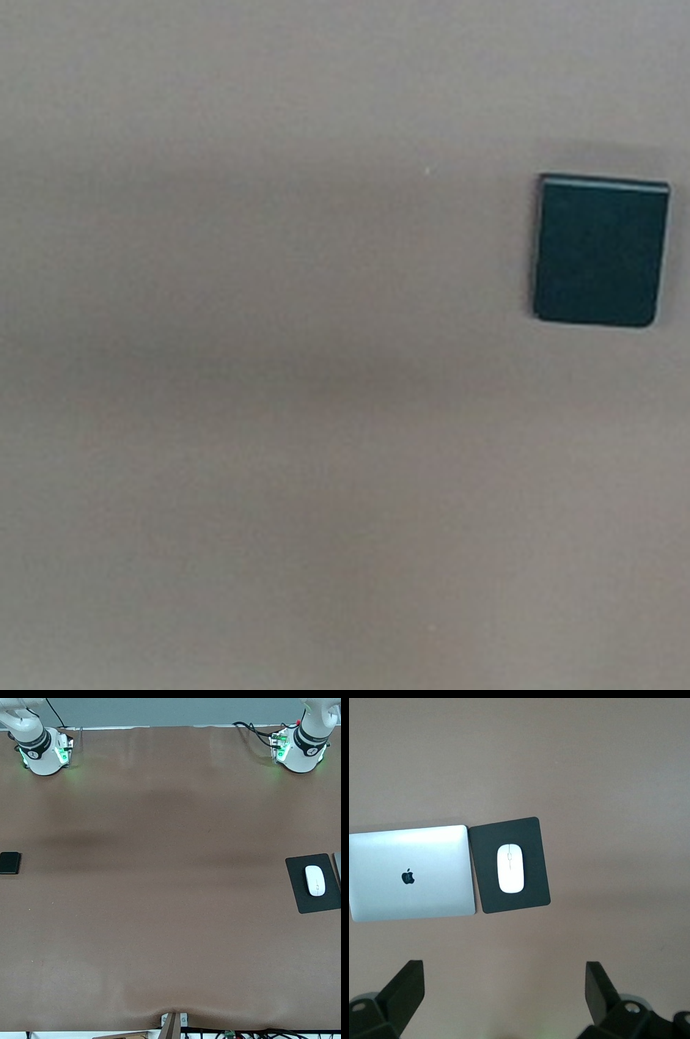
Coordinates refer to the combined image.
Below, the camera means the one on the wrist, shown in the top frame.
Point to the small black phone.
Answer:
(603, 251)

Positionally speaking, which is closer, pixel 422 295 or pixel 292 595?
pixel 422 295

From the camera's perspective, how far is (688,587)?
654 mm

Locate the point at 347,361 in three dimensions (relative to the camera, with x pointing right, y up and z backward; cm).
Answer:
(0.3, -1.0, -64.6)

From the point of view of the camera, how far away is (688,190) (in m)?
0.580

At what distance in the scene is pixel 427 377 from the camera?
2.104ft

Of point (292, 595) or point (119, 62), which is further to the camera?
point (292, 595)

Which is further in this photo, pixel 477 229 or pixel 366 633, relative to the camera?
pixel 366 633

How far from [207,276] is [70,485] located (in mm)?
169

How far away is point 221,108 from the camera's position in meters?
0.613

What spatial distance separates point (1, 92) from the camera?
63.1 centimetres

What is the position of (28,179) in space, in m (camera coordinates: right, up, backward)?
(-0.178, 0.094, -0.645)

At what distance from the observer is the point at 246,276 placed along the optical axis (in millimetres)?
641

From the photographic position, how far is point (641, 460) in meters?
0.633

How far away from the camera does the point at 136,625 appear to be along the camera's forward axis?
72.9 centimetres

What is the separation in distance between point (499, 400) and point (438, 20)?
22.1cm

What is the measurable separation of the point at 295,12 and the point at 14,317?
250 millimetres

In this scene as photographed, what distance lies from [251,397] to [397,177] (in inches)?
6.42
